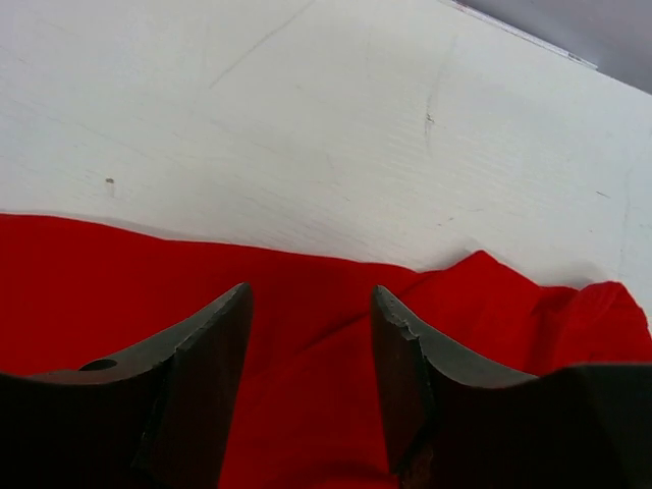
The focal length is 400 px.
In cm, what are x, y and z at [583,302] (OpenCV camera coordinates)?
(14.1, 2.9, 22.1)

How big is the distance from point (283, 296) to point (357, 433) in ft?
0.27

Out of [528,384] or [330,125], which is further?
[330,125]

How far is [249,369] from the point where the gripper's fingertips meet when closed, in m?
0.08

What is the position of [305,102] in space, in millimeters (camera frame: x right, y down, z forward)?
(-13, -82, 222)

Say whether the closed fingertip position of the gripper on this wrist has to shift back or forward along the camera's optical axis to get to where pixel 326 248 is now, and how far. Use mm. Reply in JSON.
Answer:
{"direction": "forward", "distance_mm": 67}

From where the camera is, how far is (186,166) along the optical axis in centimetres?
21.6

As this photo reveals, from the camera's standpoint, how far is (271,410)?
20.2 cm

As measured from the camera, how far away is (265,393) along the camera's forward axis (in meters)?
0.20

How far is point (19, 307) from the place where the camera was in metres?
0.20

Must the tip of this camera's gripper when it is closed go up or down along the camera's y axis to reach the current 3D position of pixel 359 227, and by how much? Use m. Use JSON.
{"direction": "up", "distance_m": 0.028}

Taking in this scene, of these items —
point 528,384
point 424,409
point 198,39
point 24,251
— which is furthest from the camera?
point 198,39

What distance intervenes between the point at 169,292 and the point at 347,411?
0.11 metres

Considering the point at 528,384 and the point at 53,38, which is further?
the point at 53,38

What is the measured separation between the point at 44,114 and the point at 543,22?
28.5 cm

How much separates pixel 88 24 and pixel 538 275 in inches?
11.27

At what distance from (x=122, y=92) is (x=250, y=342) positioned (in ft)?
0.50

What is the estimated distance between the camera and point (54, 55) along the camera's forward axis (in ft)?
0.71

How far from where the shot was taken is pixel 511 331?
22.0cm

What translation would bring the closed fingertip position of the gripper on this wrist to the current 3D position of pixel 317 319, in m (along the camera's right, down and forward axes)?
(0.000, 0.020, 0.058)

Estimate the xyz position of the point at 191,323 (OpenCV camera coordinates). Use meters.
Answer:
(-0.035, 0.019, 0.102)

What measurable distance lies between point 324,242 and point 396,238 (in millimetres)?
39

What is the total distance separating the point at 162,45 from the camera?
0.22 metres

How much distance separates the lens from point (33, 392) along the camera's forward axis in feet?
0.14

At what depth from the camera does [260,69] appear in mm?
222

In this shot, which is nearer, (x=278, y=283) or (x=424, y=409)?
(x=424, y=409)

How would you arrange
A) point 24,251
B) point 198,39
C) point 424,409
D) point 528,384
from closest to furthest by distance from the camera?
point 528,384
point 424,409
point 24,251
point 198,39
